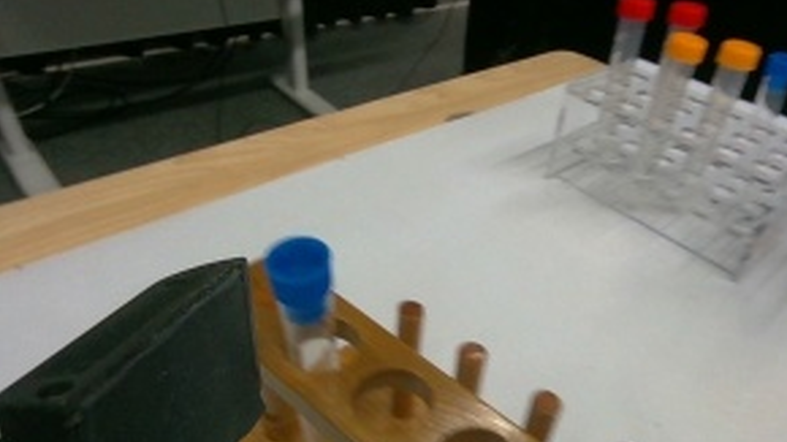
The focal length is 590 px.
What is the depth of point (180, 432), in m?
0.070
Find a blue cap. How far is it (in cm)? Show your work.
Pixel: (299, 277)
Edges: (297, 237), (297, 321)
Size in the image = 321 - 237 = 84 px
Real size ≈ 2.2 cm
Depth = focal length · real size / size in the image = 590 · 2.2 / 84 = 15.5 cm
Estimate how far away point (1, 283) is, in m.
0.292
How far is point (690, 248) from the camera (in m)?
0.383
